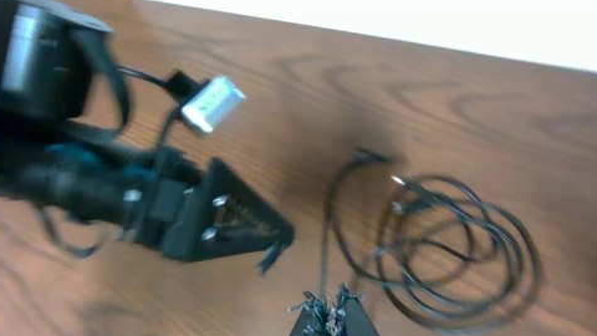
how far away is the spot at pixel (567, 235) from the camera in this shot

40.8 centimetres

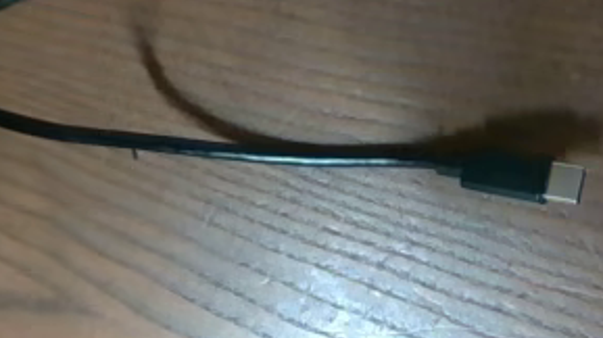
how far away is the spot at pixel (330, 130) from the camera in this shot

17.9 centimetres

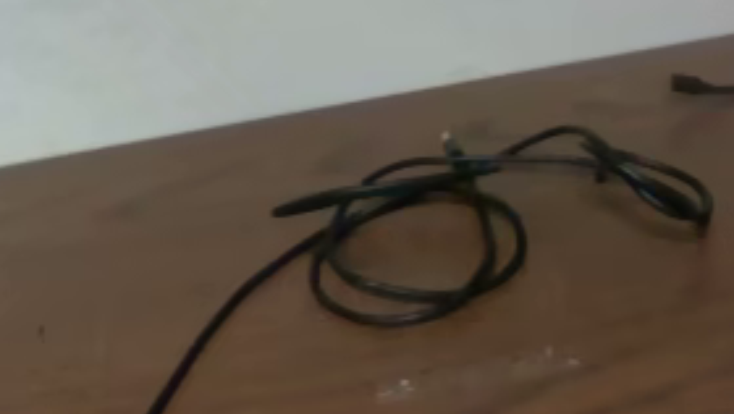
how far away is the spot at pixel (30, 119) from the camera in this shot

59.0 centimetres

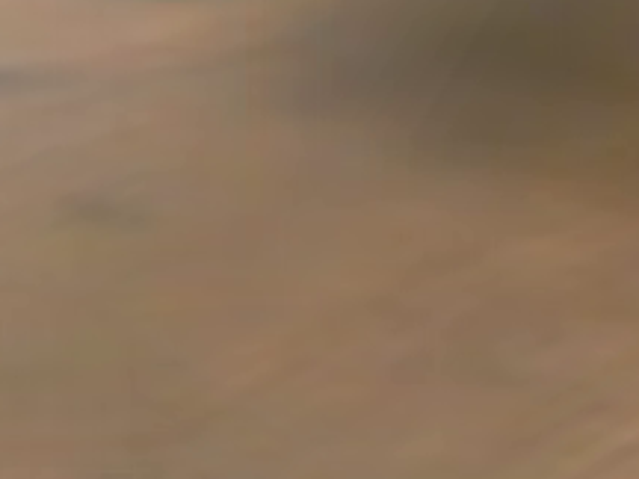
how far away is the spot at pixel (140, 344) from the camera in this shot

30.9 centimetres

